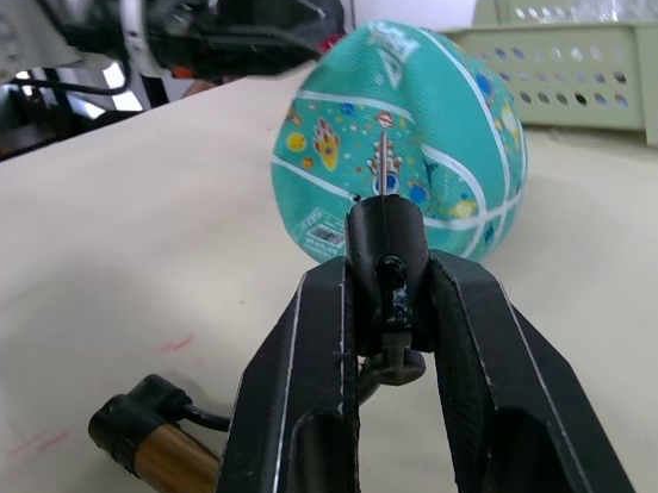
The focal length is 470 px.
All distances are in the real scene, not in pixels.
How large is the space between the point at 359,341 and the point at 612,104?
480 mm

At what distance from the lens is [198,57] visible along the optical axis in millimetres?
281

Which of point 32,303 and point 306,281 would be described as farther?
point 32,303

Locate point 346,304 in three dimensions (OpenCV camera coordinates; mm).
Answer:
(3, 9, 77)

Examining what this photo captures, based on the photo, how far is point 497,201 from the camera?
0.255 metres

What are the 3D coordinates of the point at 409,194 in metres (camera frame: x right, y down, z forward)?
(0.048, -0.031, 0.273)

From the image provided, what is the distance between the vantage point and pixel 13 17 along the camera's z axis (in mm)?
280

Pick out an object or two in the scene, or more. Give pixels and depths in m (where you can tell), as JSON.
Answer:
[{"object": "ball", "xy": [402, 135], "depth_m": 0.274}, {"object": "needle", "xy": [383, 164]}]

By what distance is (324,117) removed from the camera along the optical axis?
11.54 inches

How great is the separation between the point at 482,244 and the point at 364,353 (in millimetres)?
195

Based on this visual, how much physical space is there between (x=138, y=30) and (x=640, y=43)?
0.419m

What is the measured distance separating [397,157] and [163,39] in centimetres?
15.8

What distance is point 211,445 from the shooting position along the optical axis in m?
0.241

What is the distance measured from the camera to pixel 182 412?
9.95 inches

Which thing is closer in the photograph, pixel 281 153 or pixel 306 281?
pixel 306 281

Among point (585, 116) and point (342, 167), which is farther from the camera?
point (585, 116)

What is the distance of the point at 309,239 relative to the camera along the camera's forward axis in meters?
0.299

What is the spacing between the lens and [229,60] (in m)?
0.283
